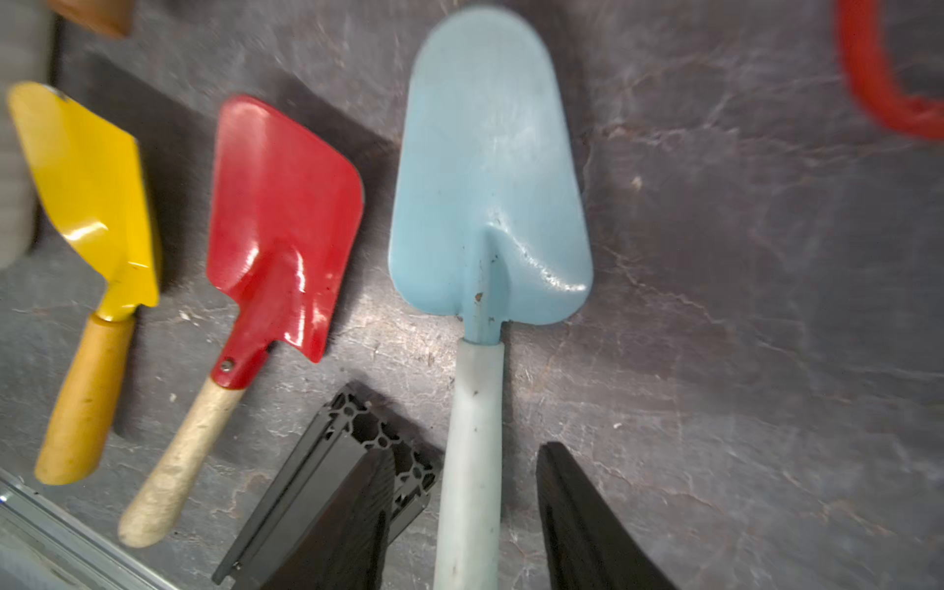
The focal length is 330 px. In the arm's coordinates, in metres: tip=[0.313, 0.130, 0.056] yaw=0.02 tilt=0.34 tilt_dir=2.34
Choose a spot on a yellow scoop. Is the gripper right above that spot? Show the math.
Yellow scoop: at (83, 158)
Going straight down, the gripper lands at: (484, 415)
Error right in the image: about -0.186 m
Error up in the image: about 0.089 m
Image right, in the arm's axes = (cos(yaw), sin(yaw)) = (cos(0.02), sin(0.02)) = (1.000, 0.020)
Image up, in the arm's axes = (-sin(yaw), cos(yaw)) = (-0.020, 1.000)
Move = error right * image right + error up * image up = -0.186 * (1.000, 0.020) + 0.089 * (-0.020, 1.000) = (-0.188, 0.085) m
New position = tip + move = (0.313, 0.130) + (-0.188, 0.085) = (0.125, 0.215) m
Length of the move = sqrt((-0.188)^2 + 0.085^2) = 0.206 m
Lined up (within 0.02 m)? 0.206 >= 0.02, so no
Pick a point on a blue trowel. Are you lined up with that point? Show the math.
Blue trowel: at (489, 244)
Going straight down, the gripper lands at: (484, 415)
Error right in the image: about -0.001 m
Error up in the image: about 0.058 m
Image right, in the arm's axes = (cos(yaw), sin(yaw)) = (cos(0.02), sin(0.02)) = (1.000, 0.020)
Image up, in the arm's axes = (-sin(yaw), cos(yaw)) = (-0.020, 1.000)
Move = error right * image right + error up * image up = -0.001 * (1.000, 0.020) + 0.058 * (-0.020, 1.000) = (-0.002, 0.058) m
New position = tip + move = (0.313, 0.130) + (-0.002, 0.058) = (0.311, 0.188) m
Length of the move = sqrt((-0.002)^2 + 0.058^2) = 0.058 m
Lined up (within 0.02 m)? 0.058 >= 0.02, so no
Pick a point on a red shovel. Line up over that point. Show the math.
Red shovel: at (286, 187)
Going straight down, the gripper lands at: (484, 415)
Error right in the image: about -0.081 m
Error up in the image: about 0.077 m
Image right, in the arm's axes = (cos(yaw), sin(yaw)) = (cos(0.02), sin(0.02)) = (1.000, 0.020)
Image up, in the arm's axes = (-sin(yaw), cos(yaw)) = (-0.020, 1.000)
Move = error right * image right + error up * image up = -0.081 * (1.000, 0.020) + 0.077 * (-0.020, 1.000) = (-0.083, 0.075) m
New position = tip + move = (0.313, 0.130) + (-0.083, 0.075) = (0.230, 0.205) m
Length of the move = sqrt((-0.083)^2 + 0.075^2) = 0.112 m
Already lined up (within 0.02 m)? 0.112 >= 0.02, so no
